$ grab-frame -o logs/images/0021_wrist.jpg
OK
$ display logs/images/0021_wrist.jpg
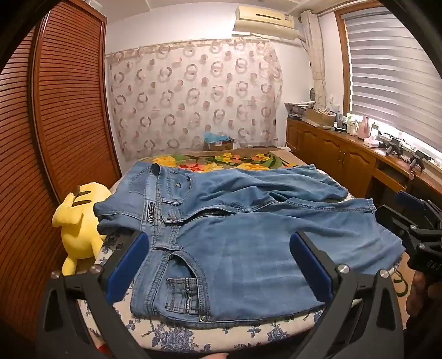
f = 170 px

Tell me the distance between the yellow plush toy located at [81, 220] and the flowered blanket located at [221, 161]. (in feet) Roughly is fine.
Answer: 4
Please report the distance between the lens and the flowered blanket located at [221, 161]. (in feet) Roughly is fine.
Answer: 5
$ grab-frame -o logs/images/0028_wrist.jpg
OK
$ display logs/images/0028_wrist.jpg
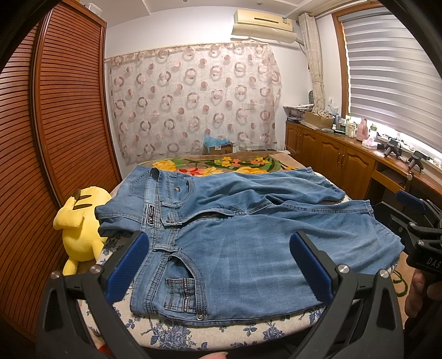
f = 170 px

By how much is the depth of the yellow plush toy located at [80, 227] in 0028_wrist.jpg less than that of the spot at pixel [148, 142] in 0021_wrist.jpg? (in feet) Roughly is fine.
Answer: 5
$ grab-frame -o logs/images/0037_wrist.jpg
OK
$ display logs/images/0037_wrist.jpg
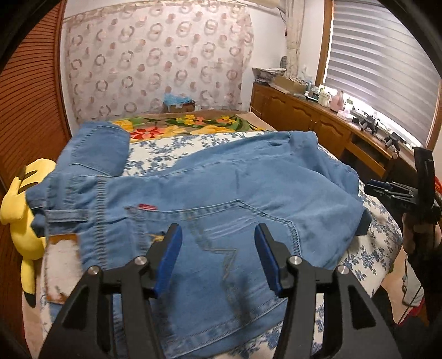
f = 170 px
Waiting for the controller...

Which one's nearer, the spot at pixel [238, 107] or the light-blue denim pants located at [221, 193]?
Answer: light-blue denim pants located at [221, 193]
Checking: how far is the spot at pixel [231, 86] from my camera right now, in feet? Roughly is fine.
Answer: 6
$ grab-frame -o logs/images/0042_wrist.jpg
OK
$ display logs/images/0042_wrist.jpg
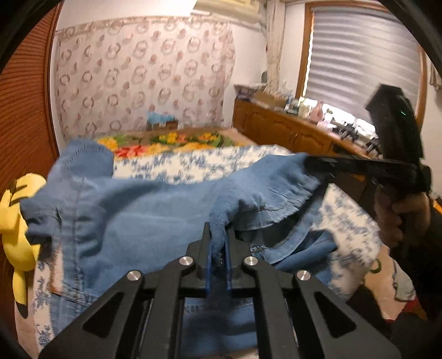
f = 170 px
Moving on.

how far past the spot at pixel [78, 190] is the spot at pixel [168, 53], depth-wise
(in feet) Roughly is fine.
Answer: 4
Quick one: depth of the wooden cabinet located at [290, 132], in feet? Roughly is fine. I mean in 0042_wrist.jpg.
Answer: 5
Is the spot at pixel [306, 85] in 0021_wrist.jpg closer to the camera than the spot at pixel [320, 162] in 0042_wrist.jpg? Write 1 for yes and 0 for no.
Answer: 0
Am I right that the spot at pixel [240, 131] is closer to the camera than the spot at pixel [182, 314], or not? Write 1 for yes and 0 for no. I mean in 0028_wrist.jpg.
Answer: 0
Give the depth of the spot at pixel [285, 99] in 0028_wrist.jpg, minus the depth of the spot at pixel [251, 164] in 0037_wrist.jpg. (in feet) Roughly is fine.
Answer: 6
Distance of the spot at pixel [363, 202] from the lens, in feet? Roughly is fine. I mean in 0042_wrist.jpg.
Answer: 3
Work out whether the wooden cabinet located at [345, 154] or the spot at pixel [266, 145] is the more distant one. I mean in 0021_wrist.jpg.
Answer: spot at pixel [266, 145]
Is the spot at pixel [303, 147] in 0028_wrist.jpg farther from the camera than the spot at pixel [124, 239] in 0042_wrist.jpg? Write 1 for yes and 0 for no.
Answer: 1
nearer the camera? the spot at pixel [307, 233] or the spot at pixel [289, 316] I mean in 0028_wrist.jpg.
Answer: spot at pixel [289, 316]
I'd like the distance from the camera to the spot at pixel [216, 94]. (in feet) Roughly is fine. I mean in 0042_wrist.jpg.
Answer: 7
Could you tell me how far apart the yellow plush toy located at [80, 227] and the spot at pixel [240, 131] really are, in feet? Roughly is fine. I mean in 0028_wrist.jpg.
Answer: 7
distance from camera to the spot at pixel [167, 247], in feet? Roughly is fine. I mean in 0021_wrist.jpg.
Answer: 1
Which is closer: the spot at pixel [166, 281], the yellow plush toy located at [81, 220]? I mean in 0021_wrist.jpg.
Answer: spot at pixel [166, 281]
